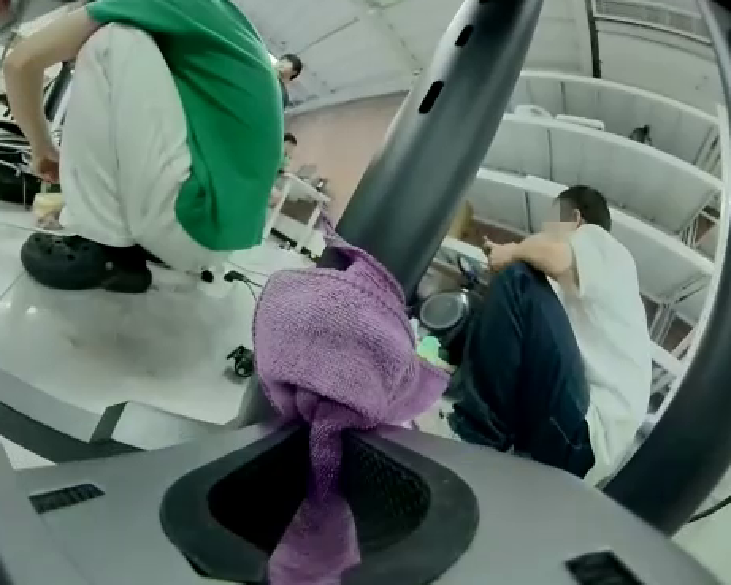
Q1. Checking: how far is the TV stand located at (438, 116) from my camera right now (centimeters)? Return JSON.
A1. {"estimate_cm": 9.1}

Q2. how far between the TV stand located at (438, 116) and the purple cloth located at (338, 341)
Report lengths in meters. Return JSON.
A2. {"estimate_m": 0.105}

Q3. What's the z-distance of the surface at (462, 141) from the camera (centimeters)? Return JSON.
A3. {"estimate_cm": 9.3}

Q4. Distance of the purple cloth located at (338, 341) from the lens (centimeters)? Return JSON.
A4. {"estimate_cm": 9.5}

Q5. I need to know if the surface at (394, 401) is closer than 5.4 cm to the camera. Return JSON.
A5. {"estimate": false}

